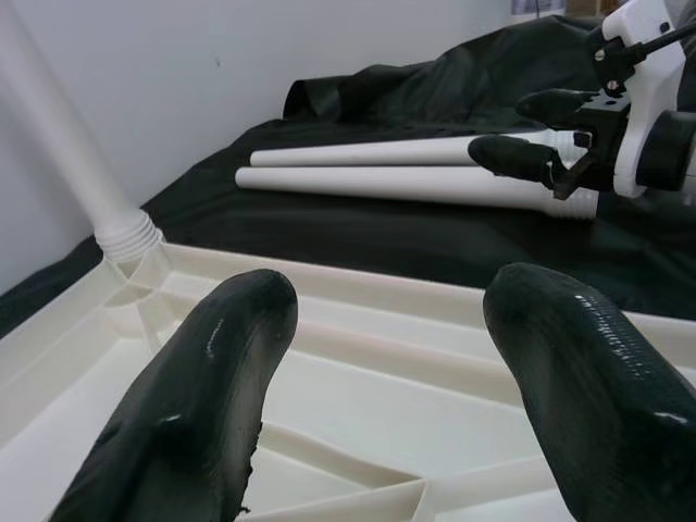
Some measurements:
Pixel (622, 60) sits 25.8 cm from the camera.
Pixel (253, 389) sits 7.6 cm from the camera.
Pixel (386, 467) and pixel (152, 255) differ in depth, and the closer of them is pixel (386, 467).
